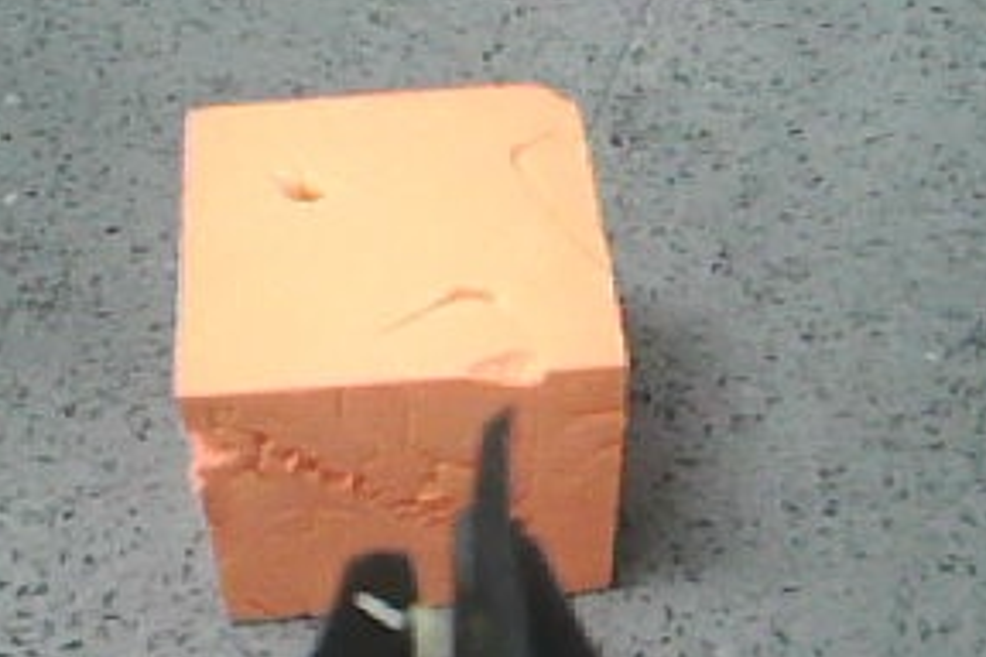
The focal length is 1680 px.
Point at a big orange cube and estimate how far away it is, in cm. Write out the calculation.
Position in the image: (395, 261)
Endpoints: (177, 368), (621, 330)
Apparent size = √((621 − 177)² + (368 − 330)²) = 446 px
Real size ≈ 6.2 cm
Depth = focal length × real size ÷ apparent size = 1680 × 6.2 ÷ 446 = 23.4 cm
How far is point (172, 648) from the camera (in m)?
0.270
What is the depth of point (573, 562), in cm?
26.7
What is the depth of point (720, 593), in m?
0.273
